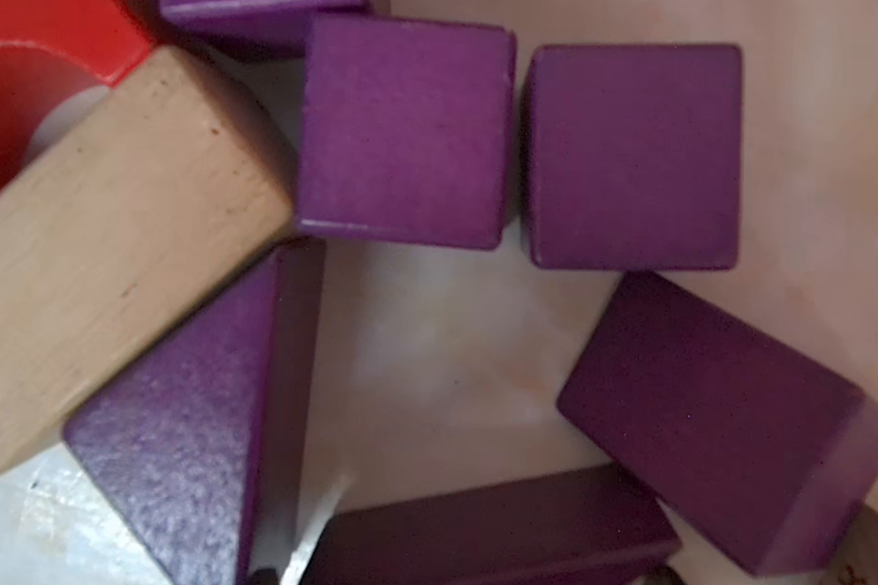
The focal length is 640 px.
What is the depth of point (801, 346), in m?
0.117
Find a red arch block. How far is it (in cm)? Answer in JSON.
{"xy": [29, 24], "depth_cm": 9.1}
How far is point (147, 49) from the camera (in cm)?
9.1
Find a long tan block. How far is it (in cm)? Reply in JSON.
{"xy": [143, 210], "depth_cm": 9.0}
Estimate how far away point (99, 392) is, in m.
0.092
